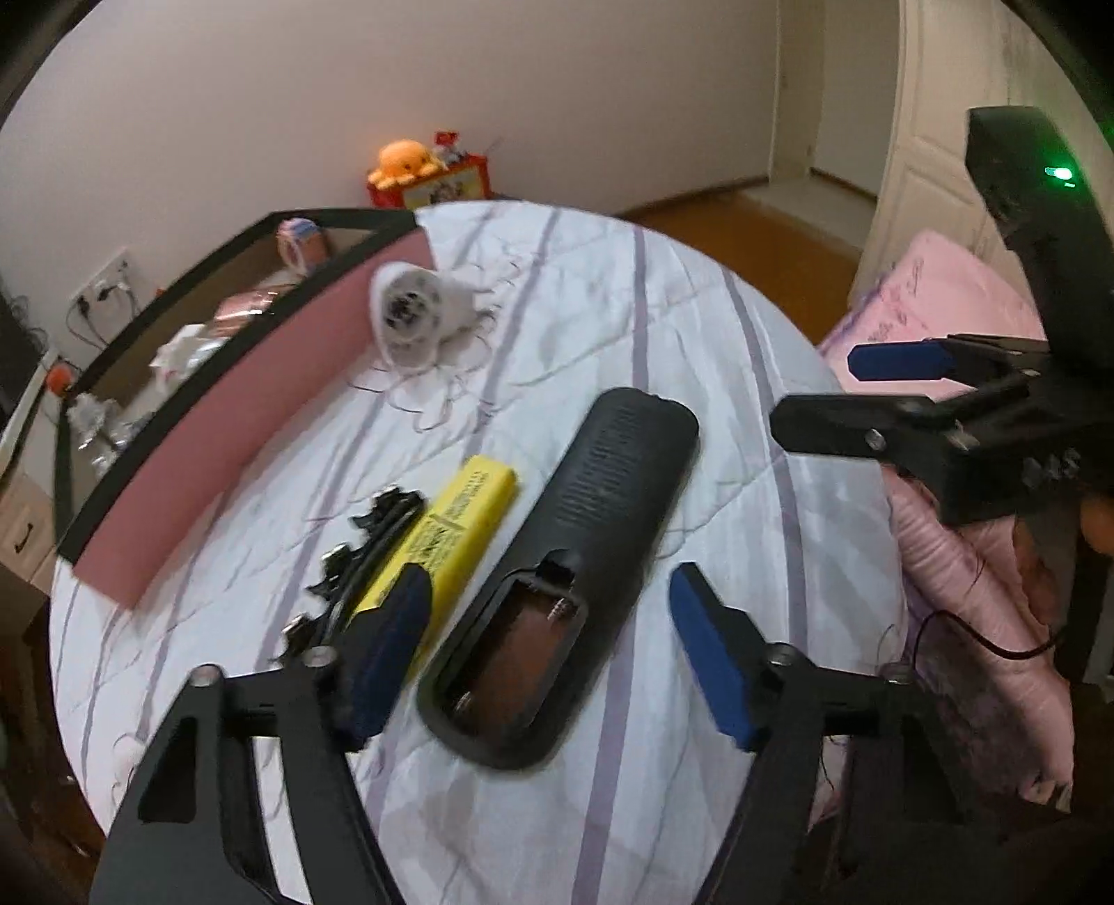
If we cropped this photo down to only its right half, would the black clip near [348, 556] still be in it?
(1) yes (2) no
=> 2
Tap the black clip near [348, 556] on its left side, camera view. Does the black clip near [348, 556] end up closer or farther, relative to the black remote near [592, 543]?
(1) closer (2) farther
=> 1
